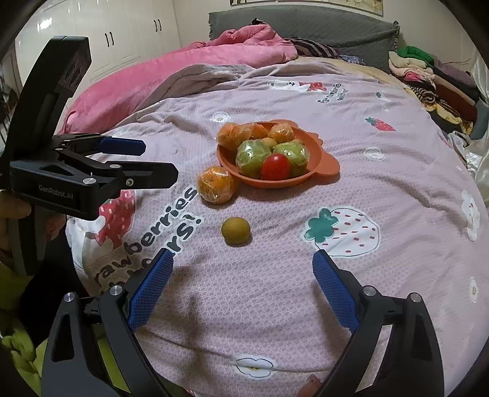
Question: Let's figure out how wide the yellow-green fruit at (235, 229) is. Report lengths in inches. Answer in JSON.
Answer: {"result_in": 1.0}

Question: How much is the width of the red tomato in inches? Answer in JSON.
Answer: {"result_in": 1.2}

Question: Depth comparison between the orange plate and the yellow-green fruit at (235, 229): which is farther? Answer in JSON.
Answer: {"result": "orange plate"}

Question: What's the distance from my viewpoint to the red tomato in inches? Answer in JSON.
Answer: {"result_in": 7.1}

